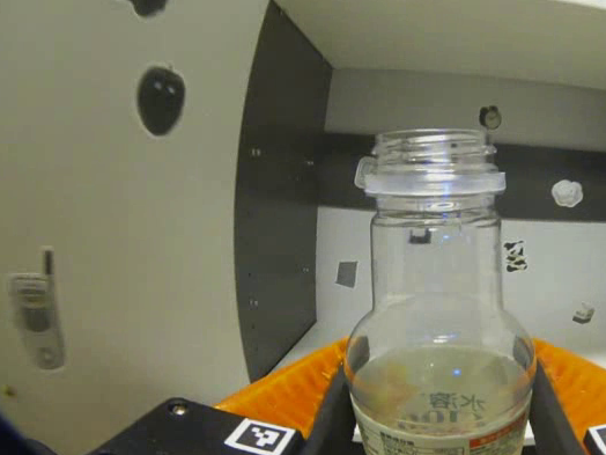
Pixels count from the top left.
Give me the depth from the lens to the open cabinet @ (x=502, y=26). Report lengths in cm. About 26.5 cm
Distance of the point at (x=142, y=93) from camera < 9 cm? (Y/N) N
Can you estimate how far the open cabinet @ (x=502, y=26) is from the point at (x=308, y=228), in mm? About 361 mm
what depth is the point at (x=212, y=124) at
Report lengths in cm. About 23.6 cm
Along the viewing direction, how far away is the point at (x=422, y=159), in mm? About 93 mm
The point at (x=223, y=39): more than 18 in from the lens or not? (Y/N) N
